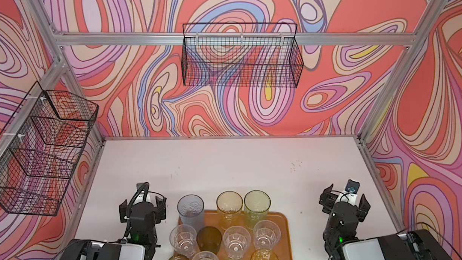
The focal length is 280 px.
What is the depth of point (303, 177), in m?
1.135
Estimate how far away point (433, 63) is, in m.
0.860
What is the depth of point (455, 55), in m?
0.781
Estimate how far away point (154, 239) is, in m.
0.770
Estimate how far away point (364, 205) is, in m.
0.815
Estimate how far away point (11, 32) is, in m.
0.751
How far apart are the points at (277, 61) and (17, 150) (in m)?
0.854
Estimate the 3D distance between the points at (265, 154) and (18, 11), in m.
0.977
